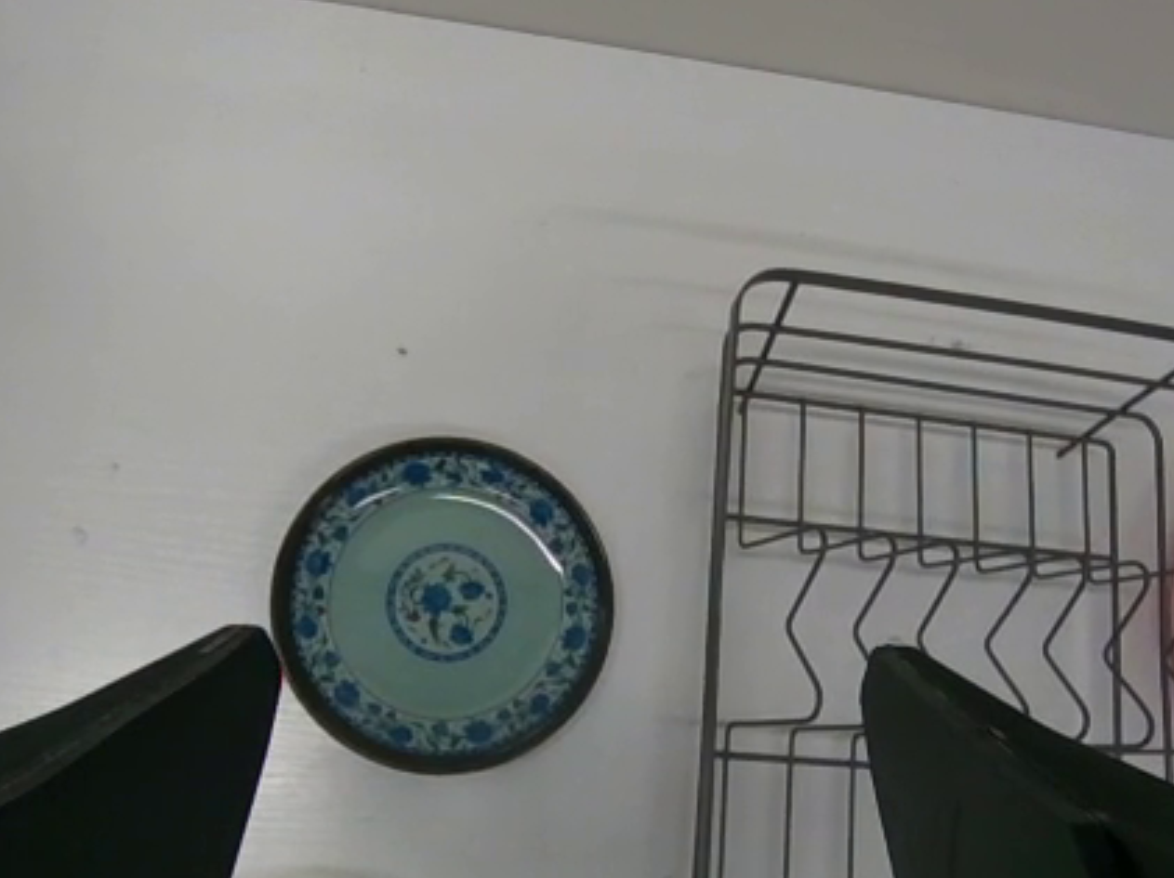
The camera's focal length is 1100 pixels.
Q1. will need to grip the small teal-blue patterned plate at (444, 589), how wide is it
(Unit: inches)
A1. 5.9 inches

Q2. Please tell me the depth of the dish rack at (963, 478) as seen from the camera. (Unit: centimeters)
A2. 56.1 centimeters

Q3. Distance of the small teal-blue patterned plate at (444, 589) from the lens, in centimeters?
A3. 49.9 centimeters

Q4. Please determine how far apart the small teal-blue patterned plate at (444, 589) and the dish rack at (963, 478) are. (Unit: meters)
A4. 0.269 meters

